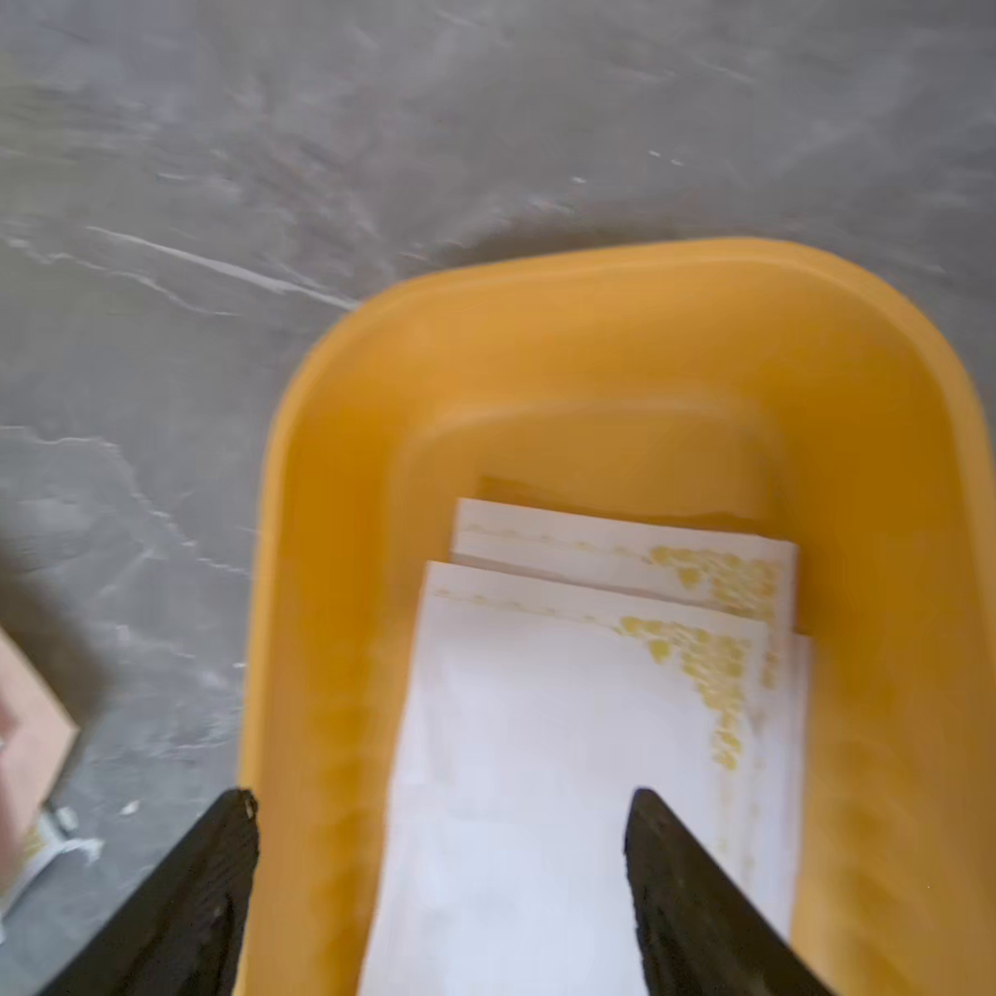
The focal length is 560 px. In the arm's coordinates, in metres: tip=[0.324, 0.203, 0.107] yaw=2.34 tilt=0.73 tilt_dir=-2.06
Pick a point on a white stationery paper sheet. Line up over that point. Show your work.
White stationery paper sheet: at (577, 696)
Where the gripper would land: (503, 735)
Gap right in the picture ≈ 0.024 m
Gap up in the picture ≈ 0.012 m
Picture right, in the arm's axes = (cos(yaw), sin(yaw)) = (cos(2.34), sin(2.34)) = (-0.696, 0.718)
Picture up, in the arm's axes = (-sin(yaw), cos(yaw)) = (-0.718, -0.696)
Move = gap right × picture right + gap up × picture up = 0.024 × (-0.696, 0.718) + 0.012 × (-0.718, -0.696) = (-0.025, 0.009) m
Goal = tip + move = (0.324, 0.203) + (-0.025, 0.009) = (0.299, 0.212) m
Distance to move = √((-0.025)² + 0.009²) = 0.027 m
Lined up before the move (within 0.02 m)? 0.027 ≥ 0.02, so no
